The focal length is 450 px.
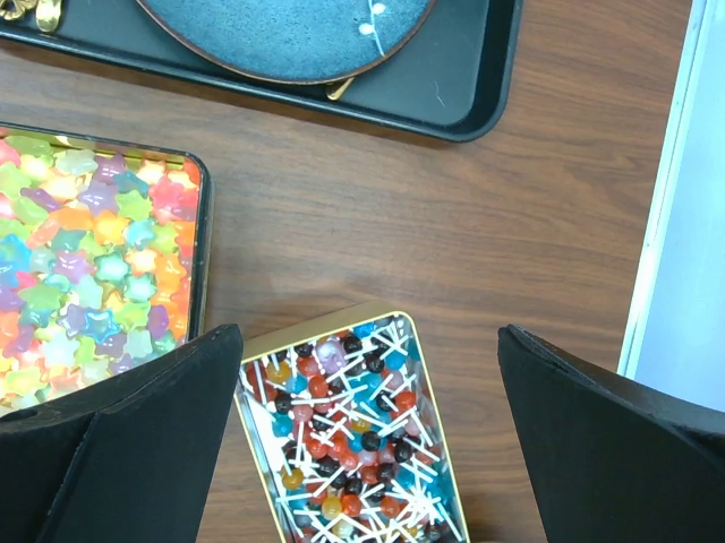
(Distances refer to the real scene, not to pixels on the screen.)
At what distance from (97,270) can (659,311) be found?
0.44 m

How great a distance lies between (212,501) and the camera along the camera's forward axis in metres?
0.31

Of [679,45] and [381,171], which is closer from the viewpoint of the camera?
[381,171]

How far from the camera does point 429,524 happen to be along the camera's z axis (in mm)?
320

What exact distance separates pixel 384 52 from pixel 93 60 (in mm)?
168

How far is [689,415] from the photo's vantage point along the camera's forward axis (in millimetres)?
76

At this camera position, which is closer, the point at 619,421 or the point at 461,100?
the point at 619,421

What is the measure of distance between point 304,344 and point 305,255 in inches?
2.40

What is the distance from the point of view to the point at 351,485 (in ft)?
1.02

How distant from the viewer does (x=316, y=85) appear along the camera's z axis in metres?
0.29

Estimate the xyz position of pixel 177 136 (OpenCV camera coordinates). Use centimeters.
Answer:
(-12.3, -9.0, 28.0)

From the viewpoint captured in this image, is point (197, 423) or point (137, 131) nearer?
point (197, 423)

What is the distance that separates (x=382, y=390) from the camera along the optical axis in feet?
1.02

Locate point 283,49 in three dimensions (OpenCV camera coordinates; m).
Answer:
(-0.055, -0.143, 0.275)

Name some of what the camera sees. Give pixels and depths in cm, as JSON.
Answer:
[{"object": "black tray", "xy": [476, 79], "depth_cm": 32.5}]

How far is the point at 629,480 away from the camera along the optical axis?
0.07 meters

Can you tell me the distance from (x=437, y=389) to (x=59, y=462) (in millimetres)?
301

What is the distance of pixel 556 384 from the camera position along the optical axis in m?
0.10
